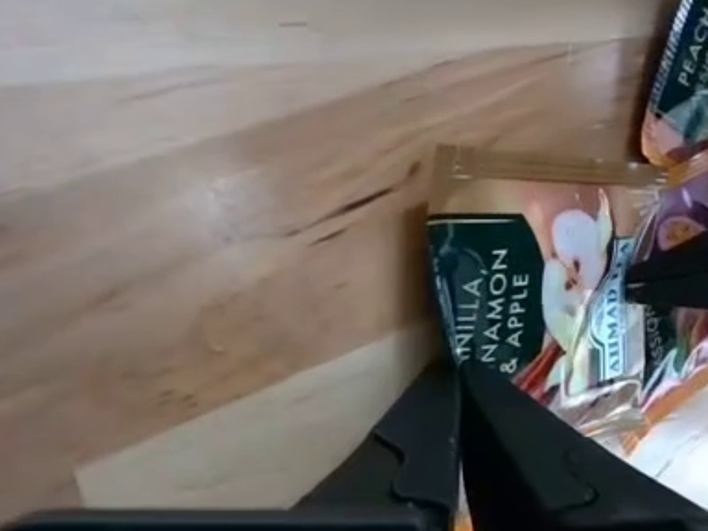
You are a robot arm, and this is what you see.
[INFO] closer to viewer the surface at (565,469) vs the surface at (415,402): surface at (565,469)
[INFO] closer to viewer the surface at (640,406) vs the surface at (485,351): surface at (485,351)
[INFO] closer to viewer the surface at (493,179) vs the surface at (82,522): surface at (82,522)
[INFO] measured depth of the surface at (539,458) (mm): 67
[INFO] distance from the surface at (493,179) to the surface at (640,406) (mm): 79
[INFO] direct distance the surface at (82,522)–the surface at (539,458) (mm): 49
